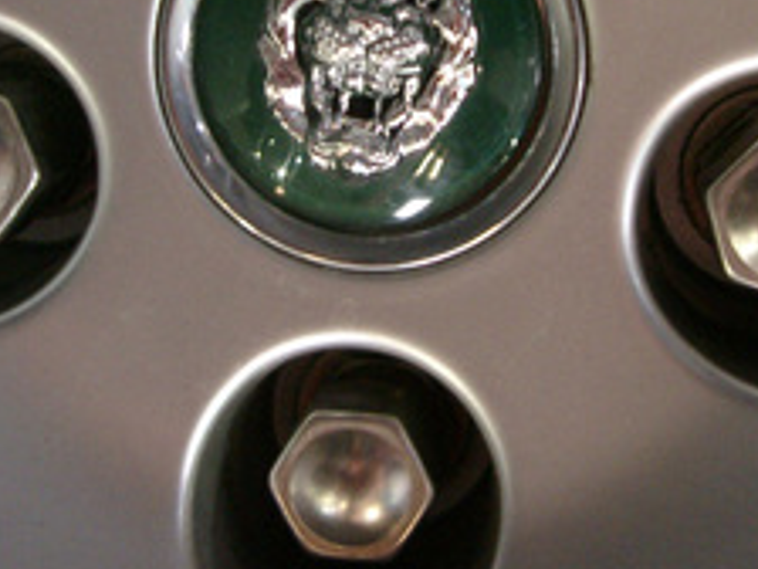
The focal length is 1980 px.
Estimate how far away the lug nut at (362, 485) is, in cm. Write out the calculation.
Edges: (268, 485), (434, 485)
Actual span ≈ 2.3 cm
Apparent span = 434 − 268 = 166 px
Distance from the camera = focal length × actual span / apparent span = 1980 × 2.3 / 166 = 27.4 cm
